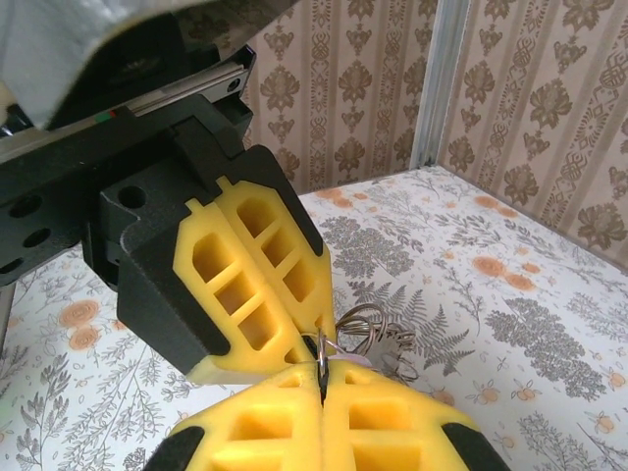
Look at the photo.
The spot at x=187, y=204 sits 3.8 inches from the camera.
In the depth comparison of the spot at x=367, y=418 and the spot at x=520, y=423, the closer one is the spot at x=367, y=418.
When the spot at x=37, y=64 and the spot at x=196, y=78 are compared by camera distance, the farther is the spot at x=196, y=78.
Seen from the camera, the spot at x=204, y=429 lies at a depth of 2.5 inches.
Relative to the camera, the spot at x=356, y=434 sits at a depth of 2.4 inches.
